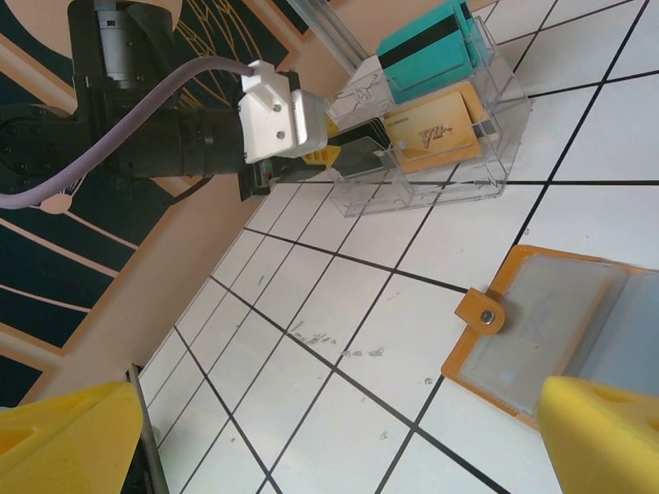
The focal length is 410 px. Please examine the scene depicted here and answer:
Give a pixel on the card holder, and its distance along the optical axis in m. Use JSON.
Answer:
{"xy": [541, 324], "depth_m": 0.232}

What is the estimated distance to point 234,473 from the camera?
358mm

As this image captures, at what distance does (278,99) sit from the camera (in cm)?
29.0

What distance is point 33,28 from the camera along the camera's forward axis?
22.68 inches

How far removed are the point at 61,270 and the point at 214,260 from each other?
23.7 cm

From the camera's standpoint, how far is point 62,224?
2.041 feet

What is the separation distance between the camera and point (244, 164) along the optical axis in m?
0.35

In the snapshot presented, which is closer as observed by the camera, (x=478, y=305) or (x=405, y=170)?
(x=478, y=305)

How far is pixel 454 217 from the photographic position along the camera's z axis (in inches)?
13.74

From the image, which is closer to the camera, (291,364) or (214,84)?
(291,364)

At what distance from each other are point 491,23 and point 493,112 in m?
0.25

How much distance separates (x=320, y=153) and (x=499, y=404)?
0.843 feet

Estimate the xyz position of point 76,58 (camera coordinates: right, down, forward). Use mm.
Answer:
(-180, -138, 287)

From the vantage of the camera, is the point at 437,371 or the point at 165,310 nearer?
the point at 437,371

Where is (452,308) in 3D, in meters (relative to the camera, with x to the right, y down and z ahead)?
(0.090, 0.041, 0.296)

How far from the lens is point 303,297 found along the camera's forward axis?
1.455 feet

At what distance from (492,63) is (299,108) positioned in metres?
0.16

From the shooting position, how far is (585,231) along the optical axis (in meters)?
0.26
